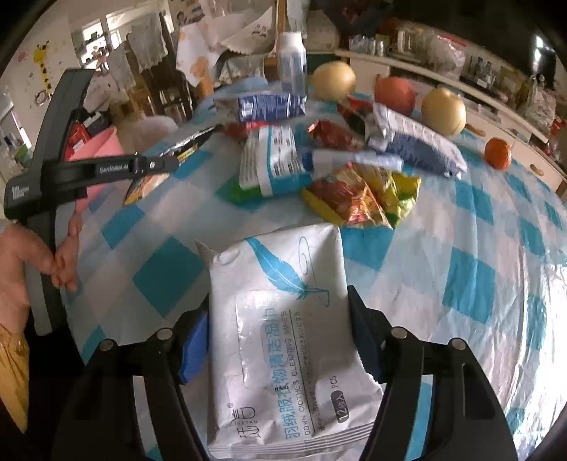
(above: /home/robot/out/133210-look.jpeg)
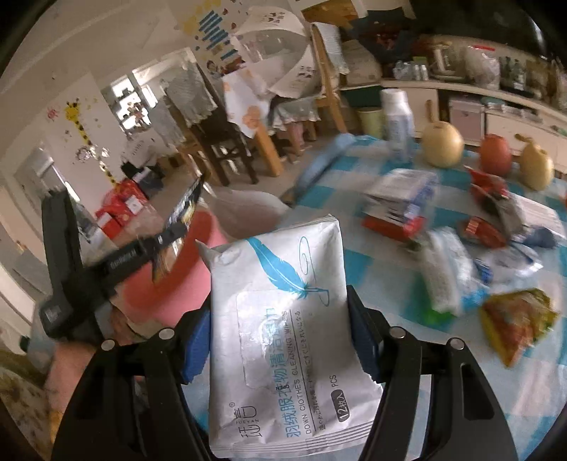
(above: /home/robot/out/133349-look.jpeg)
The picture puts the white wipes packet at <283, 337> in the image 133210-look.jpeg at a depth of 3.7 inches.
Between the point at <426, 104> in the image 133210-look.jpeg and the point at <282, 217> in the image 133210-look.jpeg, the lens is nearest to the point at <282, 217> in the image 133210-look.jpeg.
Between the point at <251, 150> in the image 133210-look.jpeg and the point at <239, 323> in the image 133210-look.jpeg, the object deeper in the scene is the point at <251, 150> in the image 133210-look.jpeg.
